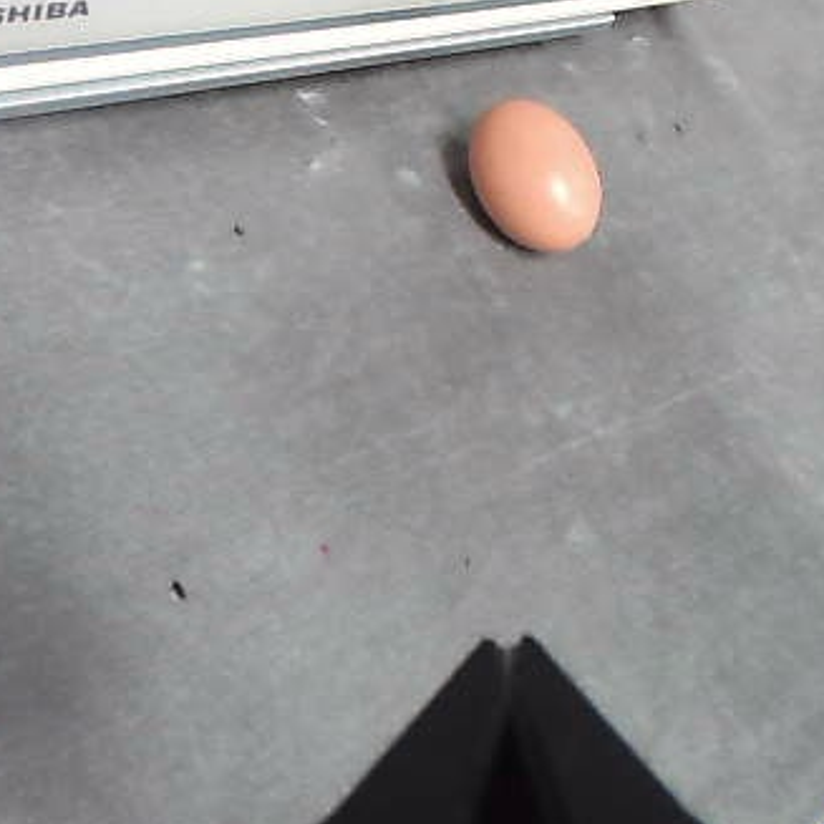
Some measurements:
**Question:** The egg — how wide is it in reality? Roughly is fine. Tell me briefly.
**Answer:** Around 48 millimetres across.

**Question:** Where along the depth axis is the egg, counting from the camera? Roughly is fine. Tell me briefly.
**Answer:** Close to 403 millimetres.

